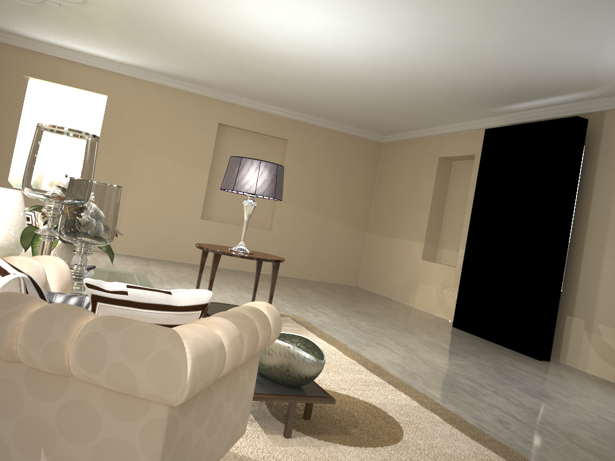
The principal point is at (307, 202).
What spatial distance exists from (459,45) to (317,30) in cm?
113

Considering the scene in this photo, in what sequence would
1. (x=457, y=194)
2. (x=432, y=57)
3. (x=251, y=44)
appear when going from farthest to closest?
(x=457, y=194) → (x=251, y=44) → (x=432, y=57)

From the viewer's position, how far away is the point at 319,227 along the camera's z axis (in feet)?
25.8

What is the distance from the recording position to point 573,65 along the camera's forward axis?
410cm

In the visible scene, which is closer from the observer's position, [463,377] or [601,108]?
[463,377]

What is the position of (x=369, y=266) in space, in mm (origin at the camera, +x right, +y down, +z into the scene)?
(928, 959, 7944)

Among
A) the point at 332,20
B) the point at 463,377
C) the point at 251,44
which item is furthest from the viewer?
the point at 251,44

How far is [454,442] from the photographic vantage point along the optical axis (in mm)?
2210

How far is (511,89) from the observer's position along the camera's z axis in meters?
4.93

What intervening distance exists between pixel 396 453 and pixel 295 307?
121 inches

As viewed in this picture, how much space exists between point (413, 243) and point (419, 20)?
12.3 feet

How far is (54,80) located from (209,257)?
2.94m

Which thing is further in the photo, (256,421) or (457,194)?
(457,194)

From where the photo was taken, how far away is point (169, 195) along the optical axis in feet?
23.1

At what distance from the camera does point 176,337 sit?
0.98 metres

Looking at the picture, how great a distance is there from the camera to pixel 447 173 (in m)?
6.90

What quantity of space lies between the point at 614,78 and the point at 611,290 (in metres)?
1.70

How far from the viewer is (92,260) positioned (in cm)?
576

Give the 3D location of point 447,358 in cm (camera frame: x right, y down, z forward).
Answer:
(104, 116, 394)

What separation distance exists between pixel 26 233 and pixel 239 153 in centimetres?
482

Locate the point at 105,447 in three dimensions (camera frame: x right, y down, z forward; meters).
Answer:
(-0.38, 0.46, 1.00)

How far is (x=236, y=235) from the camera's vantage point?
739 cm

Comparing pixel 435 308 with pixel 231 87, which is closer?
pixel 435 308
